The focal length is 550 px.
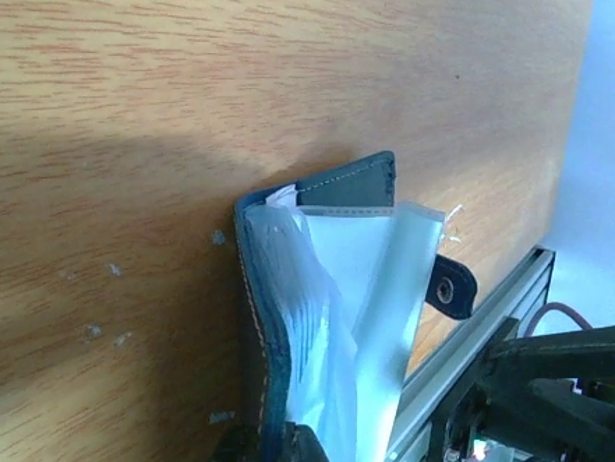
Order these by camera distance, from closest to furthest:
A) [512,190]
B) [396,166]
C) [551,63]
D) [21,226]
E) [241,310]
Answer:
1. [21,226]
2. [241,310]
3. [396,166]
4. [512,190]
5. [551,63]

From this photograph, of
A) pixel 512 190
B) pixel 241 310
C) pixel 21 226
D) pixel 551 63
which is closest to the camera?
pixel 21 226

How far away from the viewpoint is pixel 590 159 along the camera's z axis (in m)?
0.636

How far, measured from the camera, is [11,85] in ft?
0.290

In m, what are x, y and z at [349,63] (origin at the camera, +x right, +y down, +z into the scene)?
(0.013, -0.054, 0.183)

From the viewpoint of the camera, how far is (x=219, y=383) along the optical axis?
153mm

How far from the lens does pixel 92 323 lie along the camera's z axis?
111mm

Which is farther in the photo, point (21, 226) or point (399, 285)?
point (399, 285)

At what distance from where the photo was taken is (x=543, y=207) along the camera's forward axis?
56.7cm

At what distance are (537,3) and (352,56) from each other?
0.258 metres

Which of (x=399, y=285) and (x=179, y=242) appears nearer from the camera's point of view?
(x=179, y=242)

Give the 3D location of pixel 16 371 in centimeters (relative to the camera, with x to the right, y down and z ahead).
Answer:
(-5.5, 2.6, 9.7)

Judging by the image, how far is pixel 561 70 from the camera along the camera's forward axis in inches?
19.77

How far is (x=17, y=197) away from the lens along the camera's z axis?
9.2 cm

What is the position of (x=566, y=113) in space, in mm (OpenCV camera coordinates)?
(258, -116, 572)

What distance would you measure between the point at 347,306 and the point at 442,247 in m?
0.164

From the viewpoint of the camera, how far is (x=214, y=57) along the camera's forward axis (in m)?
0.128

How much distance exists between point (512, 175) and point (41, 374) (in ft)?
1.261

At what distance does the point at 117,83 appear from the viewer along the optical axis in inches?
4.20

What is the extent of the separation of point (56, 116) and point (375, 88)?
13.0 centimetres

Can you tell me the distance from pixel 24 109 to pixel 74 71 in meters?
0.012

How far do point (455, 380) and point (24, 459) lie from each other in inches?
12.69

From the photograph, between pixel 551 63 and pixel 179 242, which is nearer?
pixel 179 242
